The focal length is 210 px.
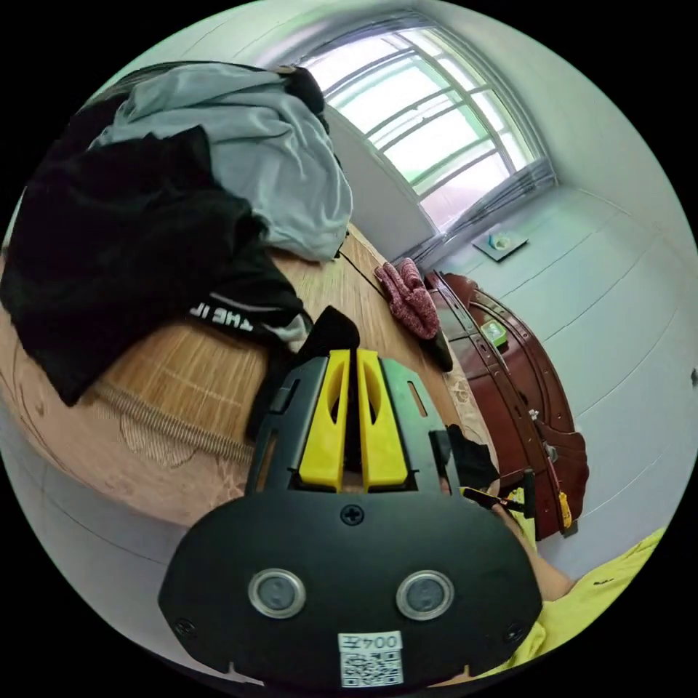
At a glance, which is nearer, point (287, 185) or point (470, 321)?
point (287, 185)

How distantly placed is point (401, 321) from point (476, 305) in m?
1.235

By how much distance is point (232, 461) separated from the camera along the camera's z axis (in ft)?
0.492

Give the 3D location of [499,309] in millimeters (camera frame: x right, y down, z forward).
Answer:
(1270, -393, 1476)

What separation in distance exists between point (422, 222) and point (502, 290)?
1235mm

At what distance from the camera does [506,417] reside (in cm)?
91.7

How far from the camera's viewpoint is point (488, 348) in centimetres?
124.8

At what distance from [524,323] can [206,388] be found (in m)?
1.861

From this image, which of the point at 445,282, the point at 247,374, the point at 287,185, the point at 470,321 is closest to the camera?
the point at 247,374

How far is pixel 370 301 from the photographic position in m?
0.730

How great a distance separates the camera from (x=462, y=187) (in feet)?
5.743

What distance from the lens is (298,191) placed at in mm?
398

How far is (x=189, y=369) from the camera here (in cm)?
15.9

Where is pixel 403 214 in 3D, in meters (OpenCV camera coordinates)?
(0.597, -1.612, 2.007)

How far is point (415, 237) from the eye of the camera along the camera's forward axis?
7.224ft

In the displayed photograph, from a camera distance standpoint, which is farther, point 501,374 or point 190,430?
point 501,374

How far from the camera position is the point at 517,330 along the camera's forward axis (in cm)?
126.9

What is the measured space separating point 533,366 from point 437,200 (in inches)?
83.60

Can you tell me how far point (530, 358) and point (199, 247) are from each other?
5.470 feet

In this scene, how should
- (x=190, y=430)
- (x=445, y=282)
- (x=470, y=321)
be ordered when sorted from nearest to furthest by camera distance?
(x=190, y=430) → (x=470, y=321) → (x=445, y=282)

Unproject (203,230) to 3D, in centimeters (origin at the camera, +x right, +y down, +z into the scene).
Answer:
(-13.5, -11.4, 13.9)

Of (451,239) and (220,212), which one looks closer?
(220,212)

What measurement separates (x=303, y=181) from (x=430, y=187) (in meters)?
2.292
